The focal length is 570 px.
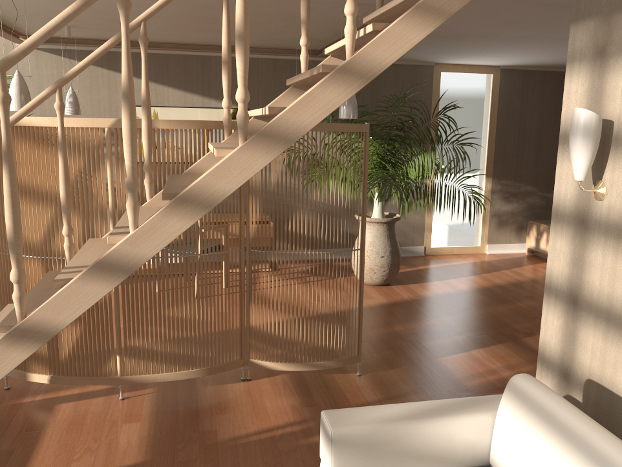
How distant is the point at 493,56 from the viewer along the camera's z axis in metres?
6.23

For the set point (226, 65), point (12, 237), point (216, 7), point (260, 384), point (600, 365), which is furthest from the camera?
point (216, 7)

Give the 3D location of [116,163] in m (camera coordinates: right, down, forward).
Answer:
(-1.07, -0.38, 3.17)

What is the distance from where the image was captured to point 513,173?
747cm

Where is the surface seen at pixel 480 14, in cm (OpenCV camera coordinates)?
(117, -151, 396)

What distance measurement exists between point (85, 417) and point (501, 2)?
137 inches

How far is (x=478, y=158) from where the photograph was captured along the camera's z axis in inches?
289

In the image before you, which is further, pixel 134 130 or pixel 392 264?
pixel 392 264

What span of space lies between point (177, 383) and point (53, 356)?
2.46 feet

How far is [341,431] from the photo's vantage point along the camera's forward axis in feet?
6.62

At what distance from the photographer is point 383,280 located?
5851mm

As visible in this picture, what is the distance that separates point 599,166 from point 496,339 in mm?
2529

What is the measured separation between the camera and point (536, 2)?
3.54 m

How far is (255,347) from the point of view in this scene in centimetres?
366

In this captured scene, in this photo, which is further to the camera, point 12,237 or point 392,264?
point 392,264

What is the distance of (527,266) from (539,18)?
142 inches

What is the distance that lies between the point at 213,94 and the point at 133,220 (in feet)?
15.1

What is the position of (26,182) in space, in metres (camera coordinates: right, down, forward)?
(-1.57, -0.28, 3.20)

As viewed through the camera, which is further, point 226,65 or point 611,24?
point 226,65

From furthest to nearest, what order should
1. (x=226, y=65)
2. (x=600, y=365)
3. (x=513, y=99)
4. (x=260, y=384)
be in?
1. (x=513, y=99)
2. (x=260, y=384)
3. (x=226, y=65)
4. (x=600, y=365)

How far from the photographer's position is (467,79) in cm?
712

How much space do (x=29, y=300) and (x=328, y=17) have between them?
3.20 m

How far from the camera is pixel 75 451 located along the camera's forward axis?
2.88 m
